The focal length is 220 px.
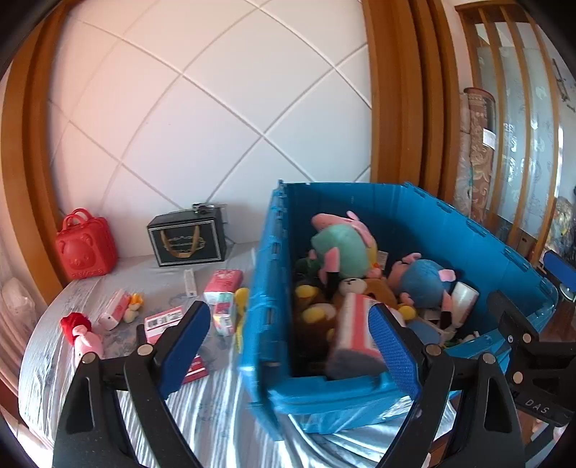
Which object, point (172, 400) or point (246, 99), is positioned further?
point (246, 99)

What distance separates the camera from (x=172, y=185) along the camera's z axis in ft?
2.558

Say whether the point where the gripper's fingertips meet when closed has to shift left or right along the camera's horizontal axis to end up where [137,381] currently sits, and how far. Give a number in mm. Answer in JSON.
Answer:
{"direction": "left", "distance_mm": 50}

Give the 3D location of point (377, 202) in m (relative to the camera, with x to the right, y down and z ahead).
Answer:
(0.278, -0.125, 0.636)

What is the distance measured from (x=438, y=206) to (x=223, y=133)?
74.7 centimetres

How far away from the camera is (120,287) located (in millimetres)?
663

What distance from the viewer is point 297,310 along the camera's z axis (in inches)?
12.68

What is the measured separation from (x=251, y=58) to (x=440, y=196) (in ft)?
3.424

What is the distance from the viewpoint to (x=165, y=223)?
2.361 feet

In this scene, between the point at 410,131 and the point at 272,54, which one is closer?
the point at 272,54

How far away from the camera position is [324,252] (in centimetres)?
35.5

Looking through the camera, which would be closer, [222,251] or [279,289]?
[279,289]

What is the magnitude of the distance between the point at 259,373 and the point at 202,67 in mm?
925

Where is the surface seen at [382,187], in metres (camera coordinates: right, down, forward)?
(0.292, -0.171, 0.618)

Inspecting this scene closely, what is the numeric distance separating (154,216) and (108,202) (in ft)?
0.815

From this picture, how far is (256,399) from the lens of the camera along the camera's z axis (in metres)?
0.119

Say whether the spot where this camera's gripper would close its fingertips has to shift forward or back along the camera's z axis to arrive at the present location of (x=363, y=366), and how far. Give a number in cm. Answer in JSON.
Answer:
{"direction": "forward", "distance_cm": 4.8}

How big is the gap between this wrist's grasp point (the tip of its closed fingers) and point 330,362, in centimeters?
10.9

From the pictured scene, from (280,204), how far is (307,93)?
0.597 metres

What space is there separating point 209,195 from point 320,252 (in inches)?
24.81

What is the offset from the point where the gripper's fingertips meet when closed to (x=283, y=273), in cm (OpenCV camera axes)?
(-0.4, 0.0, 12.2)

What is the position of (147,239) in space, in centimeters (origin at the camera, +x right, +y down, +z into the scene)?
(-62.3, -1.5, 84.8)

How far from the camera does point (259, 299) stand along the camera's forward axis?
0.616ft

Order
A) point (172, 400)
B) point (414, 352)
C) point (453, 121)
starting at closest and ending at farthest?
point (414, 352), point (172, 400), point (453, 121)

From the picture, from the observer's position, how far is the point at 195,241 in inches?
29.36

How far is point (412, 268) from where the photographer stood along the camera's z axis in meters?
0.370

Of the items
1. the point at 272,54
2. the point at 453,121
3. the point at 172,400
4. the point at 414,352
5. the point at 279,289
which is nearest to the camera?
the point at 414,352
